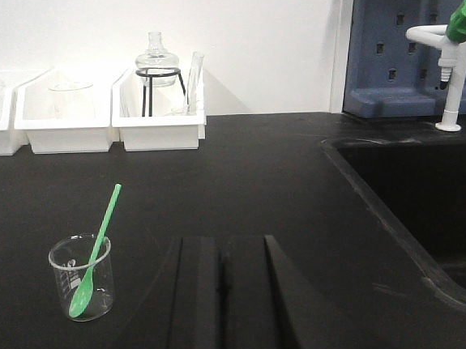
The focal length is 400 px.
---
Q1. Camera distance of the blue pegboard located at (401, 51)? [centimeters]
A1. 85.5 centimeters

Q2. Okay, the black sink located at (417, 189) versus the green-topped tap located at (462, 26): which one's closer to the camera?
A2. the green-topped tap

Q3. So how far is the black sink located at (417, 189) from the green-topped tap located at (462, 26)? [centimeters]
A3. 32.7 centimeters

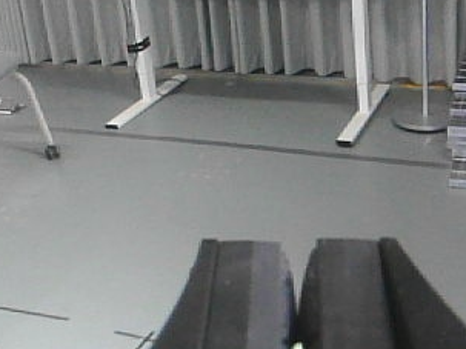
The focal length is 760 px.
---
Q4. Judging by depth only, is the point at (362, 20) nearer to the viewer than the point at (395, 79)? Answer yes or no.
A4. yes

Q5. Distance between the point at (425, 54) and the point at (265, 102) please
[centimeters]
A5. 78.4 centimeters

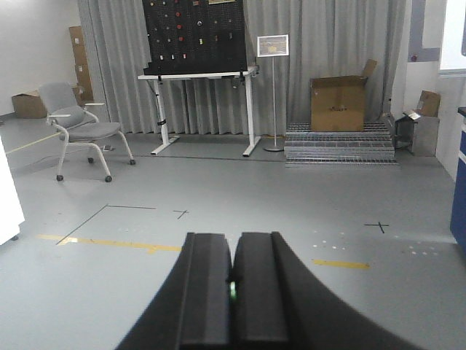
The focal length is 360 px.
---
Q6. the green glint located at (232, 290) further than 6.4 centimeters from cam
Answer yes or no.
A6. yes

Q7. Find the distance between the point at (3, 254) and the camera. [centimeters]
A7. 216.6 centimeters

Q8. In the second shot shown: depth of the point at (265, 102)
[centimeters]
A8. 335.9 centimeters

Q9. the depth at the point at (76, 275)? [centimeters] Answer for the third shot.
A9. 191.8 centimeters

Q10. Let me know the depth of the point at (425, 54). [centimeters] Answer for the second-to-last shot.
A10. 288.1 centimeters

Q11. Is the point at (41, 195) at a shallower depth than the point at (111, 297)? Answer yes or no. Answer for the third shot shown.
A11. no

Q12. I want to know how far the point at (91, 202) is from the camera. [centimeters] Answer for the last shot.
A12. 279.1 centimeters

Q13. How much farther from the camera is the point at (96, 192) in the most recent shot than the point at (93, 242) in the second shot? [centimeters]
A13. 55.4 centimeters

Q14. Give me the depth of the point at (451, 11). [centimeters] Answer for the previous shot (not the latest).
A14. 310.8 centimeters

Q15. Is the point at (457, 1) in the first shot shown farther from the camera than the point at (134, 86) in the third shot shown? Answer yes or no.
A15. no

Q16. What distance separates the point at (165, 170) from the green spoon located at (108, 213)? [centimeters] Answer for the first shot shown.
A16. 27.2 centimeters

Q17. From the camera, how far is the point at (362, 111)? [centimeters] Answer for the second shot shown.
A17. 303.7 centimeters

